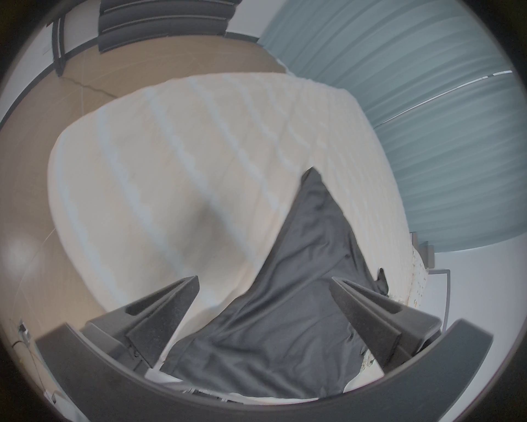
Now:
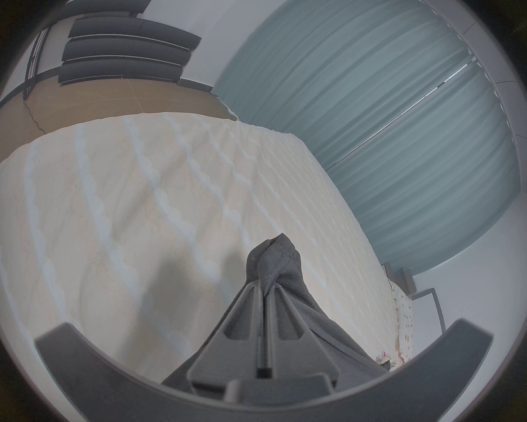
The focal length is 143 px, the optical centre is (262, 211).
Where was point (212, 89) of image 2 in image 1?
[258, 40]
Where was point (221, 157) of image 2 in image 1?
[309, 108]
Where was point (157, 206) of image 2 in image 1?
[291, 130]
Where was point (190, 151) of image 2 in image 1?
[295, 102]
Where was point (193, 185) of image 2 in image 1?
[302, 123]
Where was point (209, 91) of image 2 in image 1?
[255, 41]
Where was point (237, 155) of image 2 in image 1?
[316, 107]
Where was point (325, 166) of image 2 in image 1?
[372, 124]
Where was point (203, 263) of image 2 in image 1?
[313, 162]
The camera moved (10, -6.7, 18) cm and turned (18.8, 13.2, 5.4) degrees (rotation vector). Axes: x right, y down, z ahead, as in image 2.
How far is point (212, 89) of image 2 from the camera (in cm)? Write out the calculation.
Same point in image 1: (258, 40)
Lens distortion: too large to triangulate
Estimated depth: about 145.4 cm
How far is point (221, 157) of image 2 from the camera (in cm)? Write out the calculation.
Same point in image 1: (309, 108)
Lens distortion: too large to triangulate
Estimated depth: about 25.7 cm
